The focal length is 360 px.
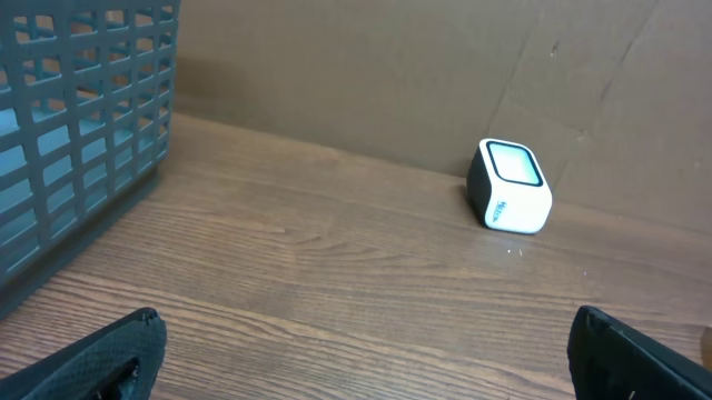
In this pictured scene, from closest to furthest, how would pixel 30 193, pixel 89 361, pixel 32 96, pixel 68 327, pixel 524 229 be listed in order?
pixel 89 361 → pixel 32 96 → pixel 30 193 → pixel 68 327 → pixel 524 229

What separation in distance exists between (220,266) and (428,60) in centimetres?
42.0

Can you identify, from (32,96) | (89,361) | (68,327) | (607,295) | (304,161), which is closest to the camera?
(89,361)

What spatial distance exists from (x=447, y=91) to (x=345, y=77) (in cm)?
16.3

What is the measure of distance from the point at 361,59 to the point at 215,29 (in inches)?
9.27

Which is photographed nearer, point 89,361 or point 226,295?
point 89,361

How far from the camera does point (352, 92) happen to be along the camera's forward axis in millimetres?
586

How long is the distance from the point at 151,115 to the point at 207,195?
11.0cm

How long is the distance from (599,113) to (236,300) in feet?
1.901

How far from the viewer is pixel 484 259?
1.381 feet

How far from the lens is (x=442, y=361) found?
0.942 ft

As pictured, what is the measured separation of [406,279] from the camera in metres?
0.365

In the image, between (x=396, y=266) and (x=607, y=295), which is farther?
(x=607, y=295)

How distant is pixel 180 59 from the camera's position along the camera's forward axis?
59.5 centimetres

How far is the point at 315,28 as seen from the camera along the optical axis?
0.546 metres

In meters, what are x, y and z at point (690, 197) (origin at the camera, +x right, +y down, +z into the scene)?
(0.557, -0.007, 0.600)

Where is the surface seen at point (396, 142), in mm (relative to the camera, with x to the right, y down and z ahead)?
(65, -100, 617)

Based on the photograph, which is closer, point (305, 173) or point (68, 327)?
point (68, 327)

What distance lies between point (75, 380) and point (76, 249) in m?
0.301

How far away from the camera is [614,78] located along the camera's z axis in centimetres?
52.6

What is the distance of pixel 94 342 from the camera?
7.1cm

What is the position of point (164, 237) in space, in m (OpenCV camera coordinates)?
(-0.188, 0.035, 0.347)

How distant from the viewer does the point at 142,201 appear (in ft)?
1.276
